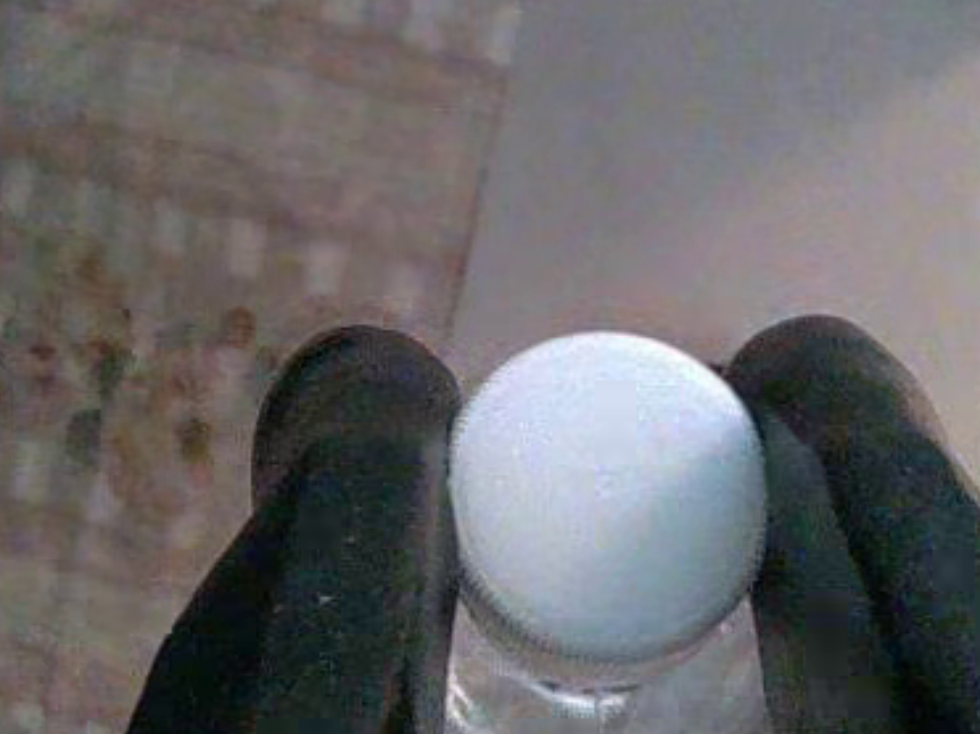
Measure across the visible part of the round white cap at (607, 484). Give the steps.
Real span ≈ 2.6 cm
Opposite edges: (607, 333), (607, 658)
Span in the image = 658 - 333 = 325 px
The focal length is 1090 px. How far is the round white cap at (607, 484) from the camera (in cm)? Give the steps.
Depth = focal length · real span / span in the image = 1090 · 2.6 / 325 = 8.7 cm
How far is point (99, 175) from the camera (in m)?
0.695
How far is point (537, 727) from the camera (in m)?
0.105
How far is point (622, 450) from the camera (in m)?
0.084
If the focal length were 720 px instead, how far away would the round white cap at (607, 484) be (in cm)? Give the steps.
Depth = focal length · real span / span in the image = 720 · 2.6 / 325 = 5.8 cm
